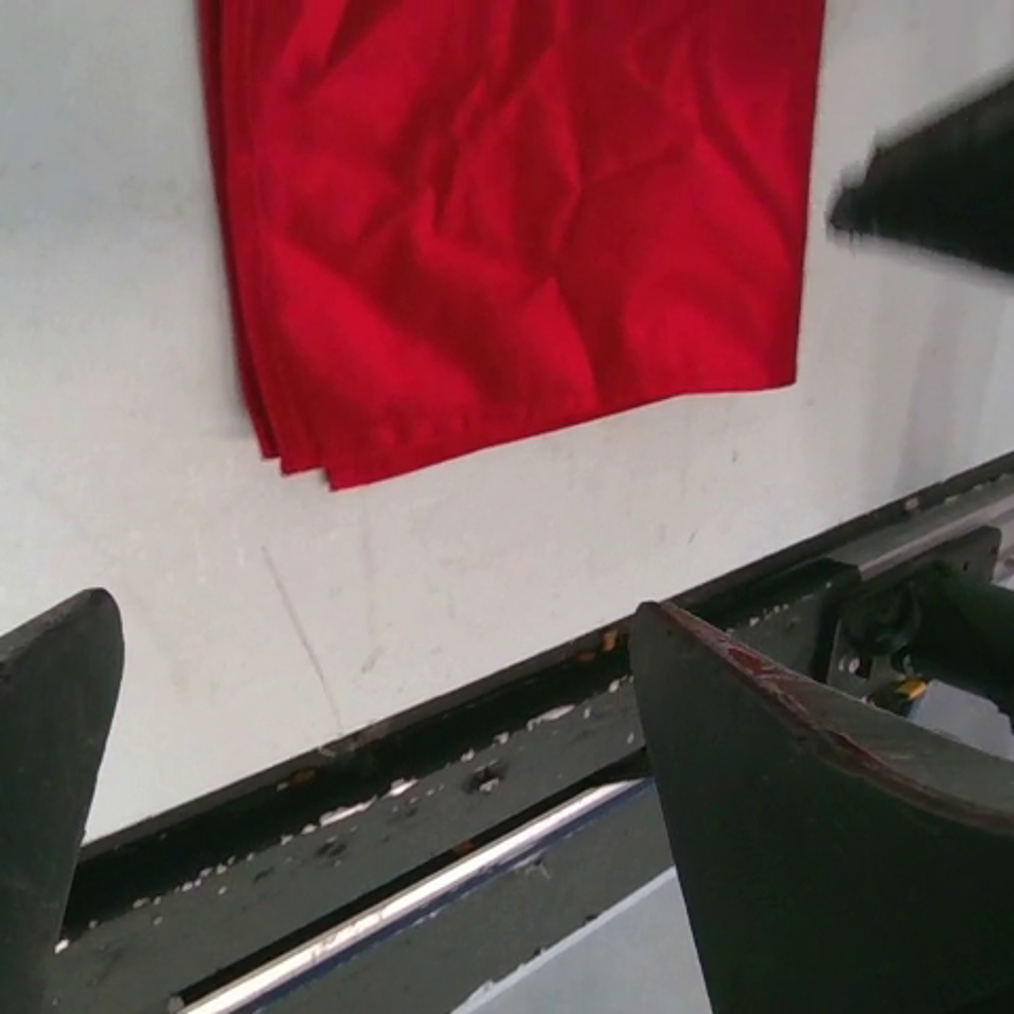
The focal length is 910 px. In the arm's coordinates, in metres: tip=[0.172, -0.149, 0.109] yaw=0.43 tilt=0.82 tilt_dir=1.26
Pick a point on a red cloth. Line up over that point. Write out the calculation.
Red cloth: pixel (514, 167)
Spot straight below the gripper: (129, 481)
Gap right in the picture ≈ 0.126 m
Gap up in the picture ≈ 0.079 m
Picture right, in the arm's axes = (cos(yaw), sin(yaw)) = (cos(0.43), sin(0.43)) = (0.909, 0.417)
Picture up, in the arm's axes = (-sin(yaw), cos(yaw)) = (-0.417, 0.909)
Move = gap right * picture right + gap up * picture up = 0.126 * (0.909, 0.417) + 0.079 * (-0.417, 0.909) = (0.082, 0.124) m
Goal = tip + move = (0.172, -0.149) + (0.082, 0.124) = (0.254, -0.025) m
Length of the move = sqrt(0.082^2 + 0.124^2) = 0.149 m
Lined up before moving (within 0.02 m)? 0.149 >= 0.02, so no
